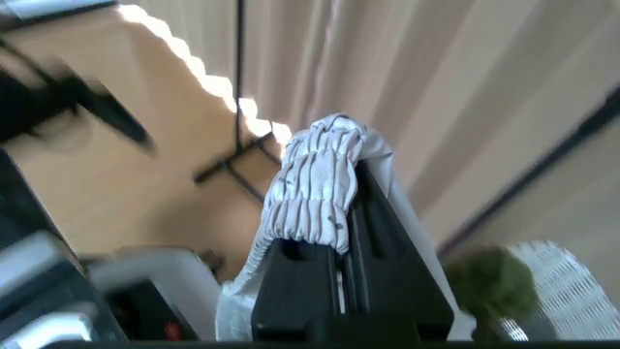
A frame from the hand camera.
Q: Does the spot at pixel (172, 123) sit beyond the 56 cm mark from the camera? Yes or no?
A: yes
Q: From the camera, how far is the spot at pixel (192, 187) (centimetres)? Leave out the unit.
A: 107.1
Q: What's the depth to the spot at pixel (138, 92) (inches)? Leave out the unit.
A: 50.3
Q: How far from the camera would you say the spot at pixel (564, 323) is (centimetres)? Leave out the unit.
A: 63.7
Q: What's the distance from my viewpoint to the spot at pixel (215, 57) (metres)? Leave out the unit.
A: 1.200
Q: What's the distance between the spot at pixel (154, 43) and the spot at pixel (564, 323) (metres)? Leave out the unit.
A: 1.749
